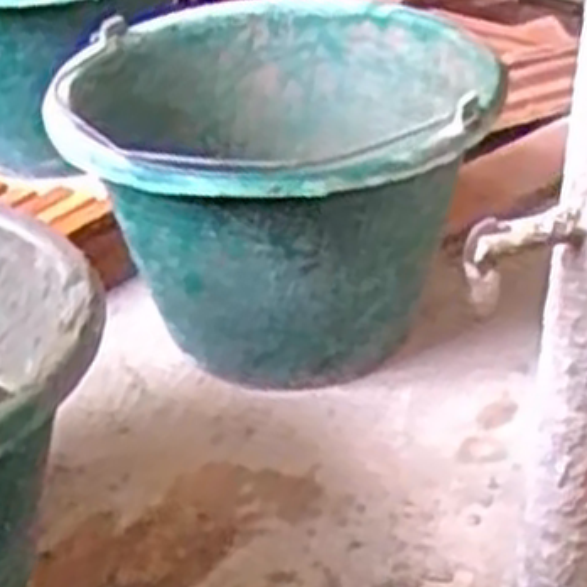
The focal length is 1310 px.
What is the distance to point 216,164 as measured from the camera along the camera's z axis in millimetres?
672

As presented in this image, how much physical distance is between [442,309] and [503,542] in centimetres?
20.2

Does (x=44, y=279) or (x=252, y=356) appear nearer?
(x=44, y=279)

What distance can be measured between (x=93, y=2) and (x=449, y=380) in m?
0.383

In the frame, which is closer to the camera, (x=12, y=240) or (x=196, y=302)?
(x=12, y=240)

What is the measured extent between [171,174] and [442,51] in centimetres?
24.9

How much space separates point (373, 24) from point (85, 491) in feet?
1.218

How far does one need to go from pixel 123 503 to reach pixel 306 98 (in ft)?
1.046

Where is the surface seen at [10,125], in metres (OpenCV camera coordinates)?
(-0.221, -0.132, 1.032)

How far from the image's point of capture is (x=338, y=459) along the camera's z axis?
75.1cm

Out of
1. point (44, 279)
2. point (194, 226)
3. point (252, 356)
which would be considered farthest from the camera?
point (252, 356)

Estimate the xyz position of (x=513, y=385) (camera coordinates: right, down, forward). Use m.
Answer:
(0.134, 0.056, 0.794)

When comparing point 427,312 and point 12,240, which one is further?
point 427,312

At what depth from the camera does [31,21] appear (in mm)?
935

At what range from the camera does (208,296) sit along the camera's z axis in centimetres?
75.9

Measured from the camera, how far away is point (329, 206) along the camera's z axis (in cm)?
67.1

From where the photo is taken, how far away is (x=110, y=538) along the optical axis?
2.332 feet

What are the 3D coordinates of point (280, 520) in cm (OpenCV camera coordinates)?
(-0.7, 12.2, 71.0)

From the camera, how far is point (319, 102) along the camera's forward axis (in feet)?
2.944

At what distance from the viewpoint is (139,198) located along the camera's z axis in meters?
0.720

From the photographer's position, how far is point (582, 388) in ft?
1.601

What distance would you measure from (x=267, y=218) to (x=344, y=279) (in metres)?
0.067

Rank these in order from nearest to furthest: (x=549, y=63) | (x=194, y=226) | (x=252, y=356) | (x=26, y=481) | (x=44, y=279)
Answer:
1. (x=26, y=481)
2. (x=44, y=279)
3. (x=194, y=226)
4. (x=252, y=356)
5. (x=549, y=63)
